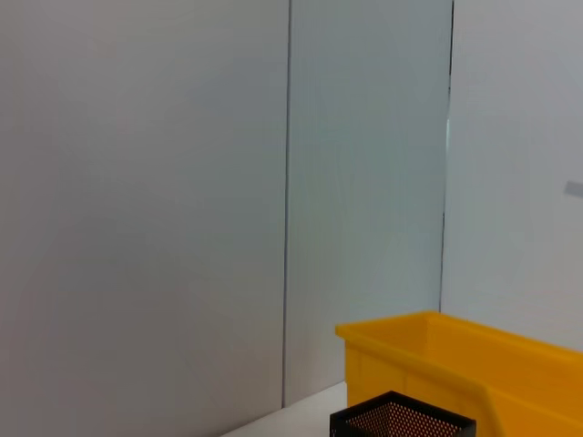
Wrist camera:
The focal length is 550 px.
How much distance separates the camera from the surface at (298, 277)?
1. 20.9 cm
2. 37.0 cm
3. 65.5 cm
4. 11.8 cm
3
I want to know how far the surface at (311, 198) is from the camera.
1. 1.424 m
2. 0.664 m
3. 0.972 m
2
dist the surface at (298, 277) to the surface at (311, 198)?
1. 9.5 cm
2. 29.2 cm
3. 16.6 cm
1
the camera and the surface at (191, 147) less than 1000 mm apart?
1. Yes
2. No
1
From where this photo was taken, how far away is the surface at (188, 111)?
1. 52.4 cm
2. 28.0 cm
1
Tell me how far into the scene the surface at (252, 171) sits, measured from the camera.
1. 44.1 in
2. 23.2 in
2
